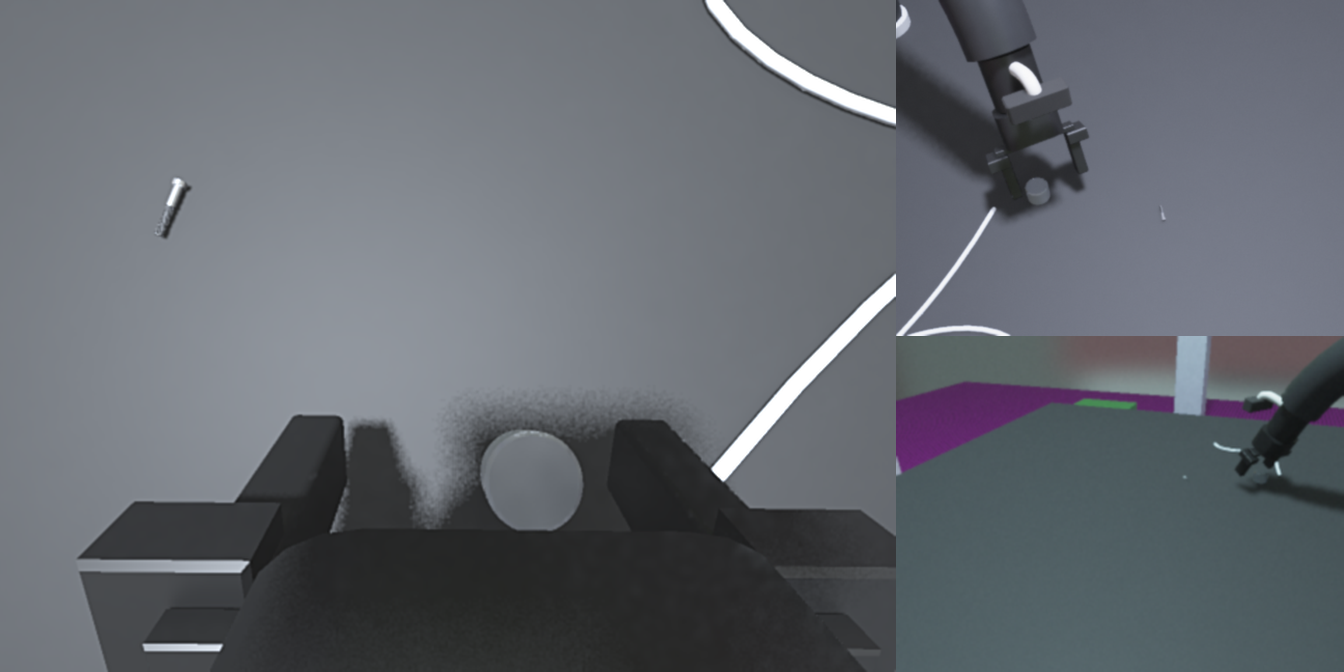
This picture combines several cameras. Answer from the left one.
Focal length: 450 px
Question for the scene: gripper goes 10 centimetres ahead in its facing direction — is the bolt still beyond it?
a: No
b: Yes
a
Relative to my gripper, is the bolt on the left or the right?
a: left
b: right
a
